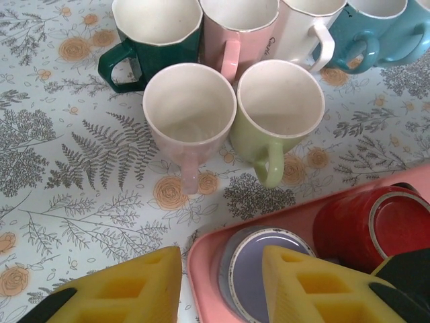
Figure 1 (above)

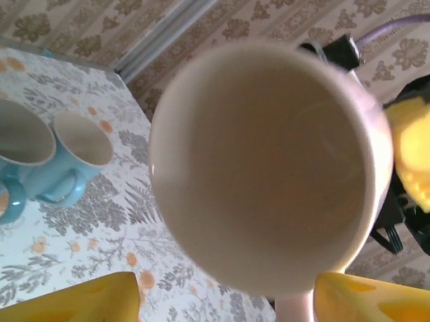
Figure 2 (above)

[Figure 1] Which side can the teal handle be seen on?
Left
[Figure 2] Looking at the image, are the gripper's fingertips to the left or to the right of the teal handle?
Right
